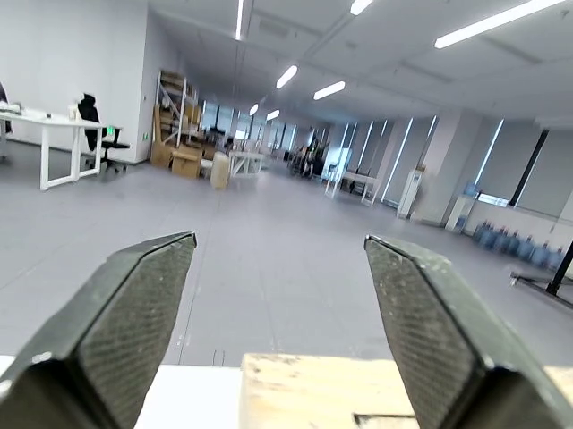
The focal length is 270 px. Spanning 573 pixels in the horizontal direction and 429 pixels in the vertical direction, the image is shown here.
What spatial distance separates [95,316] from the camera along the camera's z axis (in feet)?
0.171

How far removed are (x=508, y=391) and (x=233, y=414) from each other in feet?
1.079

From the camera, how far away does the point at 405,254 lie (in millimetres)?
73

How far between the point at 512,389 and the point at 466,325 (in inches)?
0.45

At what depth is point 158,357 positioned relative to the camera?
2.85 inches

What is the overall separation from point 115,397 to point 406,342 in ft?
0.217

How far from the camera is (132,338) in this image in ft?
0.202

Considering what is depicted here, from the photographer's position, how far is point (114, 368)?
0.178 feet

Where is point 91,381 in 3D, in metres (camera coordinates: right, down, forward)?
(-0.034, 0.027, 0.048)

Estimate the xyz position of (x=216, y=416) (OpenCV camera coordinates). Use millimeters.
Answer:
(-77, 208, 300)

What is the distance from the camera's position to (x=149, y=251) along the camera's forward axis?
7.2 centimetres

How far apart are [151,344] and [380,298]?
0.066 meters

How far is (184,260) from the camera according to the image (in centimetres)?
9.2

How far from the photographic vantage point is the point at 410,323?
0.219ft

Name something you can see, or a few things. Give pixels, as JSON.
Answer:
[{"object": "seat board", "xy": [304, 389]}]
